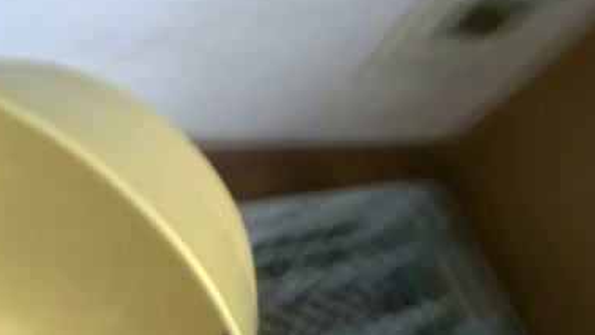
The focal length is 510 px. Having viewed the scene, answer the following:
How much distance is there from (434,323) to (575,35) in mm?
338

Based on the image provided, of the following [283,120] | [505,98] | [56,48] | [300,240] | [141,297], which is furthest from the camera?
[505,98]

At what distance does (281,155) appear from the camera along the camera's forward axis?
1.856 ft

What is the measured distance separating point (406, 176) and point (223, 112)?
262mm

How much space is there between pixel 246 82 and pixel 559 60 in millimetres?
345

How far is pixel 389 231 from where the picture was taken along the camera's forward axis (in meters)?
0.483

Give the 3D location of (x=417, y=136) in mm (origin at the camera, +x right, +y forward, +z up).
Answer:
(153, 677, 40)

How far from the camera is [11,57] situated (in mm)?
355

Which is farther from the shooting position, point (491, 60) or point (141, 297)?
point (491, 60)

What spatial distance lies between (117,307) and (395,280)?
0.375m

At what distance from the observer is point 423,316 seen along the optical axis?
0.475m

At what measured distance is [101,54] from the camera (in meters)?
0.385

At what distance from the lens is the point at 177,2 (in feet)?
1.226

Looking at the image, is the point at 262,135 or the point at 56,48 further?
the point at 262,135

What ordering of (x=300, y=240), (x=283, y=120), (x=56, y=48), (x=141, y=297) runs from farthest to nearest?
1. (x=283, y=120)
2. (x=300, y=240)
3. (x=56, y=48)
4. (x=141, y=297)

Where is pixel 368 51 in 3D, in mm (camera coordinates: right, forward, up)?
(67, 500, 111)

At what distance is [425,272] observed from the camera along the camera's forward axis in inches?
19.01

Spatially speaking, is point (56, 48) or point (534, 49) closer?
point (56, 48)

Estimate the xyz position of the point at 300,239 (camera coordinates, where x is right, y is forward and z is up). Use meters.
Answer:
(0.002, 0.439, -0.061)

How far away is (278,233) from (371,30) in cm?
20.5

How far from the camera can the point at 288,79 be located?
49.5 cm

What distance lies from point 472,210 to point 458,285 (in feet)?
0.669

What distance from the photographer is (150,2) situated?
1.195 ft
